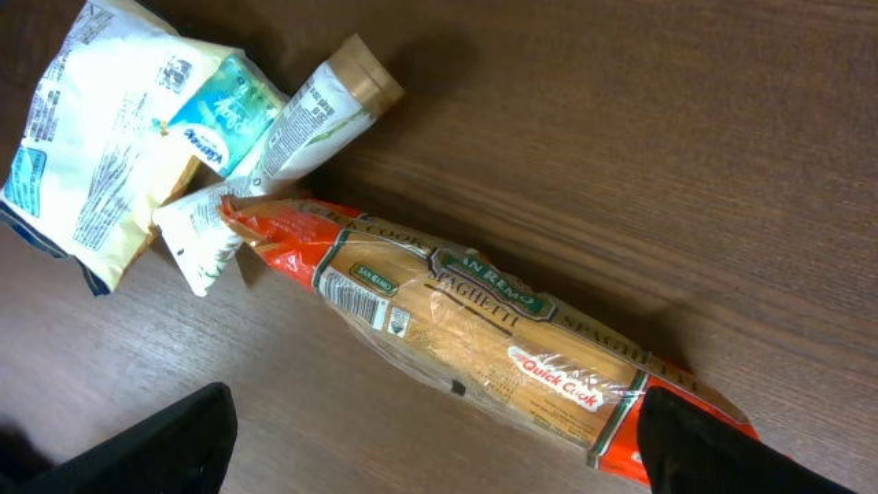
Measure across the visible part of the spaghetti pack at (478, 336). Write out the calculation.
Actual size ~ 7.4 cm
Edges: (448, 391), (513, 276)
Apparent size = sqrt((513 - 448)**2 + (391 - 276)**2) = 132 px
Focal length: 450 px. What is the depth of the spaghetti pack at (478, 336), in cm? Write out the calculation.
Depth = focal length * actual size / apparent size = 450 * 7.4 / 132 = 25.2 cm
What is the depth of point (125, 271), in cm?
34.0
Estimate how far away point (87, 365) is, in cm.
38.6
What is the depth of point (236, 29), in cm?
35.7
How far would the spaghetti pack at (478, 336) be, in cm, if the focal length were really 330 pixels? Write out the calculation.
Depth = focal length * actual size / apparent size = 330 * 7.4 / 132 = 18.5 cm
